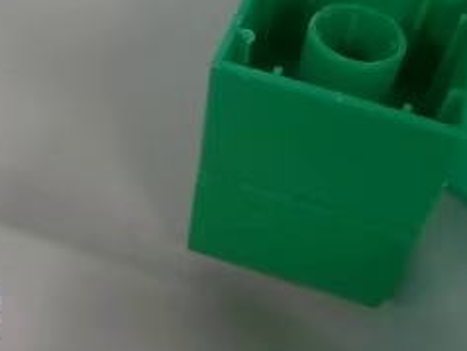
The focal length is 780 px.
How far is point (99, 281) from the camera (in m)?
0.135
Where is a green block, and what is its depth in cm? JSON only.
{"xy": [336, 132], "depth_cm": 11.0}
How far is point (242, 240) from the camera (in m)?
0.134
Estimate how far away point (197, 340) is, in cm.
13.1
